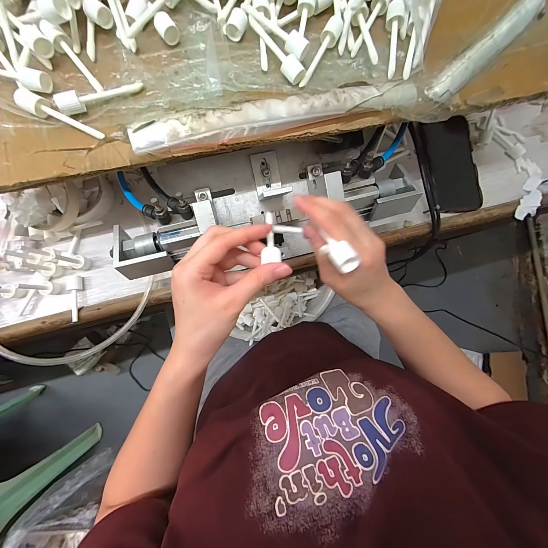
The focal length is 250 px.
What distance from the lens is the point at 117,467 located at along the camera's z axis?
0.253 metres

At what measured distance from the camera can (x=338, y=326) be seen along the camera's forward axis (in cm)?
52.8

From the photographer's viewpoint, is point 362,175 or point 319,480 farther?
point 362,175

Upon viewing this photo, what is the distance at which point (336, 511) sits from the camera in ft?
0.565

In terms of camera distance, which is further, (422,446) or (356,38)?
(356,38)

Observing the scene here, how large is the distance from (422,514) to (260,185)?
13.37 inches

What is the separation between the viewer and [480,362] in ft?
3.961

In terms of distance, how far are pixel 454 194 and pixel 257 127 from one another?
37.5 centimetres

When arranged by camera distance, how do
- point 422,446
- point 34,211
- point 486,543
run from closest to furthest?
point 486,543 < point 422,446 < point 34,211

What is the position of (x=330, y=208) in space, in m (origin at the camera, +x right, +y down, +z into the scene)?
(0.051, -0.060, 0.227)

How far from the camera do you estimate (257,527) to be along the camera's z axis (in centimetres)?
16.9

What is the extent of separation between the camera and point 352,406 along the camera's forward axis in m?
0.229

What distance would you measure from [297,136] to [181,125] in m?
0.120

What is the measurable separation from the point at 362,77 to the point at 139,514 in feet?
1.555

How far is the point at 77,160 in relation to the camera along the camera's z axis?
0.806 ft

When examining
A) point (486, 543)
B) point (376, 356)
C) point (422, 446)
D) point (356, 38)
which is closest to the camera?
point (486, 543)

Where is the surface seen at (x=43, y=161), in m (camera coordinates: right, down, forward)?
(-0.235, -0.116, 0.244)

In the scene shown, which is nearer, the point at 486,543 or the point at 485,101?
the point at 486,543

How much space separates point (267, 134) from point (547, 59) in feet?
1.101

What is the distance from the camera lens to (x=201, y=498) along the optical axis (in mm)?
185

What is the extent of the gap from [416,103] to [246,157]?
0.204 meters

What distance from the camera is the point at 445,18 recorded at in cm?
29.6

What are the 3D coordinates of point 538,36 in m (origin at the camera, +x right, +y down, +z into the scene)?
(0.306, -0.276, 0.294)
